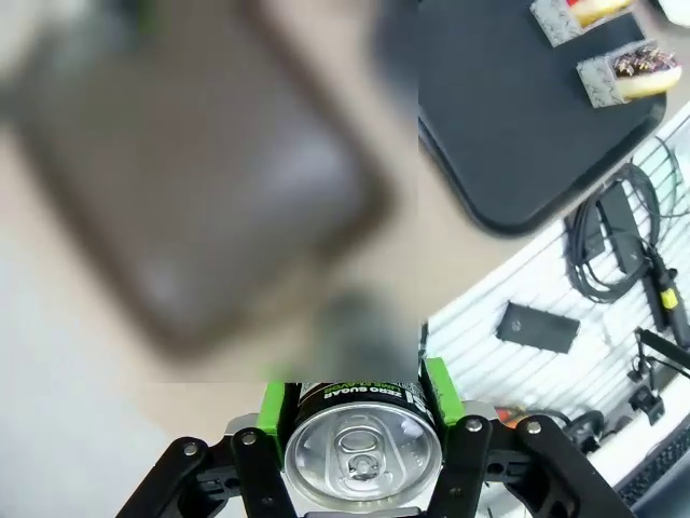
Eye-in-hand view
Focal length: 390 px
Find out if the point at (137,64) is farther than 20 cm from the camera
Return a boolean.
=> True
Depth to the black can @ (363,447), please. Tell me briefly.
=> 10.9 cm from the camera.
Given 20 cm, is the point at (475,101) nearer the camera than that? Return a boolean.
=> False
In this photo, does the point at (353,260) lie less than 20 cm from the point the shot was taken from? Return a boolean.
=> False
